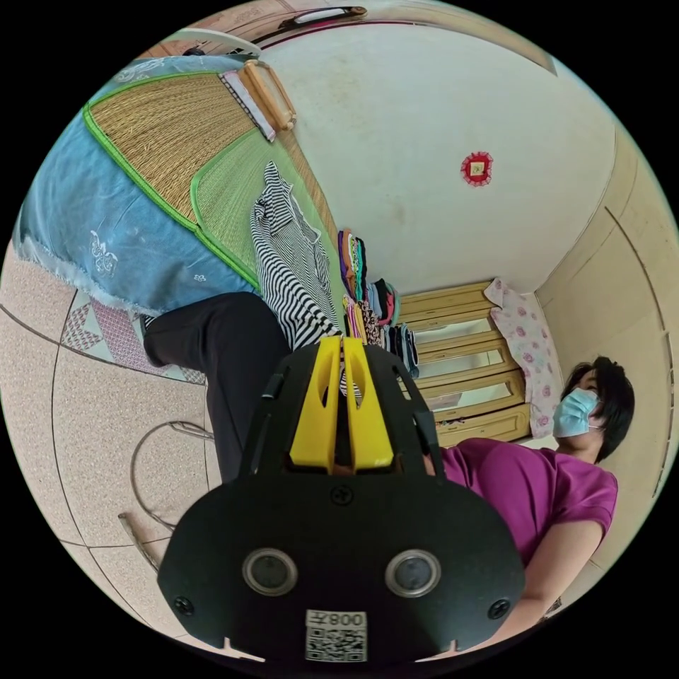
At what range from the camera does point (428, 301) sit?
9.843 feet

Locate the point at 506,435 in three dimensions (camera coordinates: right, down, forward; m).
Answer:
(2.322, 1.286, 2.033)

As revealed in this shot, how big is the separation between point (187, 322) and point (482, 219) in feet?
9.13

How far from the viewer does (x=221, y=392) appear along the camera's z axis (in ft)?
1.21

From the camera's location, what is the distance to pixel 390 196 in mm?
1562

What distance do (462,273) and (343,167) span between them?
93.18 inches

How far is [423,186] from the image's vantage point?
55.97 inches

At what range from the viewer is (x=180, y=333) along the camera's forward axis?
467mm

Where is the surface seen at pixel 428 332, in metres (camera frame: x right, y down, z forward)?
(1.349, -0.178, 2.915)

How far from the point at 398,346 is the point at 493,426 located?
182.6 cm

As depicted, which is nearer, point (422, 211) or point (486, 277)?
point (422, 211)

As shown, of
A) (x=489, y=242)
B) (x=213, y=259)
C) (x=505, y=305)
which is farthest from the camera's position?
(x=505, y=305)

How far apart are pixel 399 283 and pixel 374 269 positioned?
1.848 ft

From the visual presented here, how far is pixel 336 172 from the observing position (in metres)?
1.32

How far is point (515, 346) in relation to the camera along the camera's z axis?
7.291ft

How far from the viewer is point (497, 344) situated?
8.069ft

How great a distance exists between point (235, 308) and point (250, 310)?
1.53 inches

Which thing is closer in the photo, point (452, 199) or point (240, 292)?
point (240, 292)

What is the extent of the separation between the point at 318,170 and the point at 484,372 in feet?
10.43

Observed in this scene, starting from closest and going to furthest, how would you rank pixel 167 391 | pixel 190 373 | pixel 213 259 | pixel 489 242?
pixel 213 259 → pixel 167 391 → pixel 190 373 → pixel 489 242

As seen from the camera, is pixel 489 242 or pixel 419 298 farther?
pixel 419 298

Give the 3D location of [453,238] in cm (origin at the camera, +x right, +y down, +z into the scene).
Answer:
(138.4, -130.8, 203.1)

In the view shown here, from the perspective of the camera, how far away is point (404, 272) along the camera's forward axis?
2694mm
